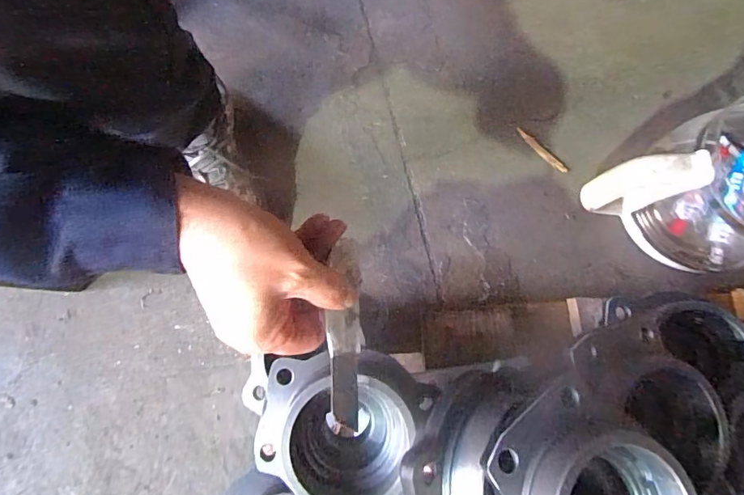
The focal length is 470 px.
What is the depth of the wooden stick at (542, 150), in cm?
58.9
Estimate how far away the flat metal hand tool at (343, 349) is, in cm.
29.3
